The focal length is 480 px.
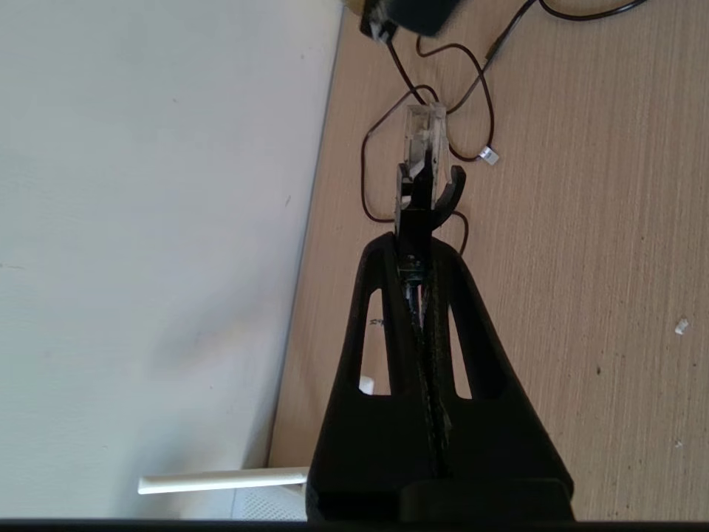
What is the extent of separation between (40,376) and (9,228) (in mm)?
118

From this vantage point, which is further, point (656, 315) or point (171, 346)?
point (171, 346)

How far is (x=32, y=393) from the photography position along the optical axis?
37.9cm

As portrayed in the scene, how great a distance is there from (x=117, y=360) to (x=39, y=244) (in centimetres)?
11.7

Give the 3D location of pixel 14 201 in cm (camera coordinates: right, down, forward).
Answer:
(-25.9, -4.9, 36.9)

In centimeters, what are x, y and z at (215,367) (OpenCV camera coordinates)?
(-14.6, 10.7, 50.3)

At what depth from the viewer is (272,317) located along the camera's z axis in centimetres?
55.9

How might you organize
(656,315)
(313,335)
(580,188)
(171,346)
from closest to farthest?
(656,315), (580,188), (171,346), (313,335)

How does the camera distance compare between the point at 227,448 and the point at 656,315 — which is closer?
the point at 656,315

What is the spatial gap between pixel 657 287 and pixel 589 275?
0.159 feet

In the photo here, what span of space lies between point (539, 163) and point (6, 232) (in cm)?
43.6

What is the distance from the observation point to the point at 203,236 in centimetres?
49.1

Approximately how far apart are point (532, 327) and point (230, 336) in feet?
1.010

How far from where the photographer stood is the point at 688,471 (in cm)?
30.9

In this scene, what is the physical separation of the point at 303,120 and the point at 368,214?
0.158 metres

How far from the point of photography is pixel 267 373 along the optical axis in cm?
55.3

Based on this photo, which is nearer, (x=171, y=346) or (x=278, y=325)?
(x=171, y=346)

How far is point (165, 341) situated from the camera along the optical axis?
461 millimetres

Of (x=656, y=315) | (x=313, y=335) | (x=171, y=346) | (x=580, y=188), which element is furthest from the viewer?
(x=313, y=335)

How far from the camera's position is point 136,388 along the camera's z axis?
0.441m

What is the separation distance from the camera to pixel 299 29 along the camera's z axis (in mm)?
585

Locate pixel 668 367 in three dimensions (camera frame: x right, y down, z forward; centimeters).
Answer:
(22.2, 7.2, 32.7)

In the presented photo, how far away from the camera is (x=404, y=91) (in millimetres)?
542
